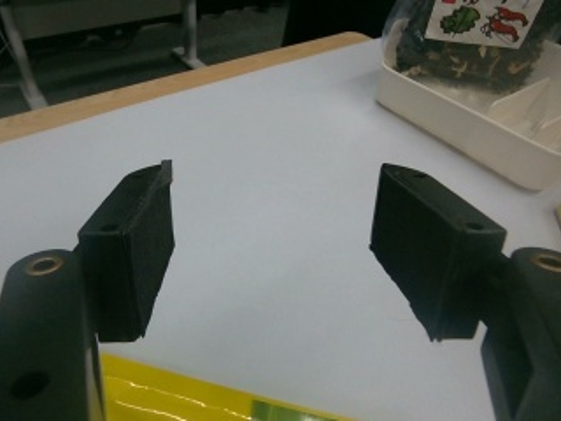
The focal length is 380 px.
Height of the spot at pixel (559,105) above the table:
4 cm
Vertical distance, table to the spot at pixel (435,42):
9 cm
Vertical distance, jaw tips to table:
16 cm
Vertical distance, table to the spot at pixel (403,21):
10 cm
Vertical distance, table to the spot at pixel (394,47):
7 cm
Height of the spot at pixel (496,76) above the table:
6 cm
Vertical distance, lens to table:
23 cm
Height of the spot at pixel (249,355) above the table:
0 cm
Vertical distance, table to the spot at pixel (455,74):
5 cm
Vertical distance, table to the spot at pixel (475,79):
5 cm
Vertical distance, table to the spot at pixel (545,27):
11 cm
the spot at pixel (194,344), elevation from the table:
0 cm
